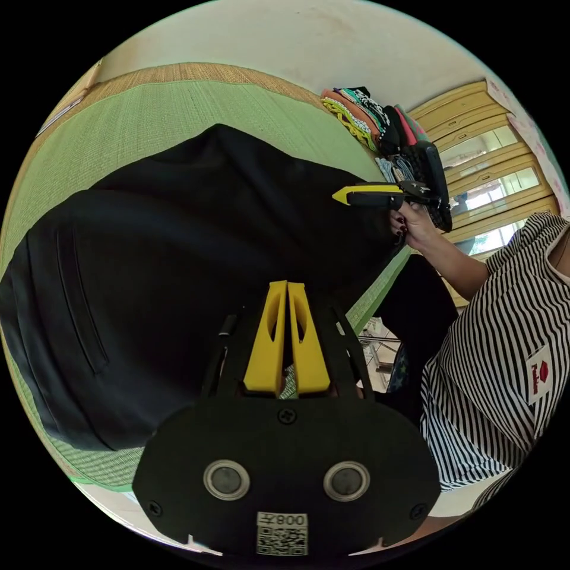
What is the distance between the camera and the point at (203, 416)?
4.5 centimetres
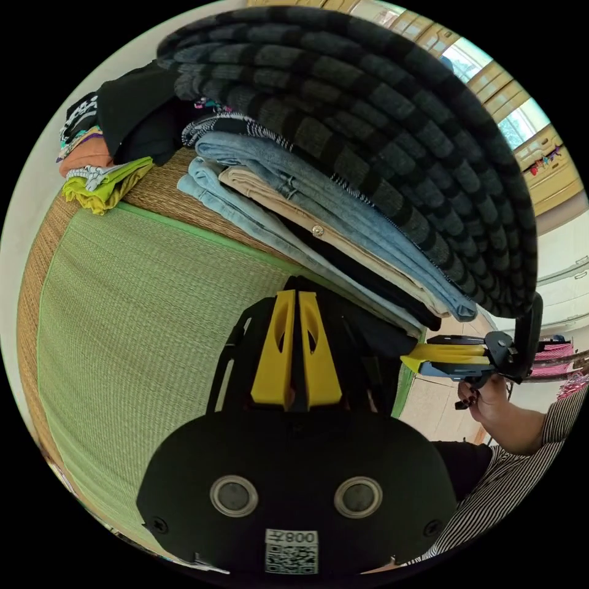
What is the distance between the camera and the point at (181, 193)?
23.5 centimetres
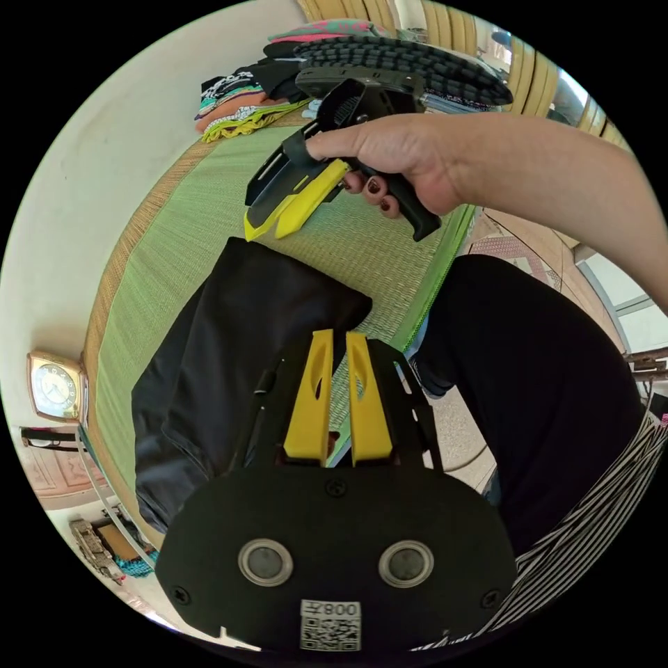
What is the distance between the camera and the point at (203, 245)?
29.6 centimetres
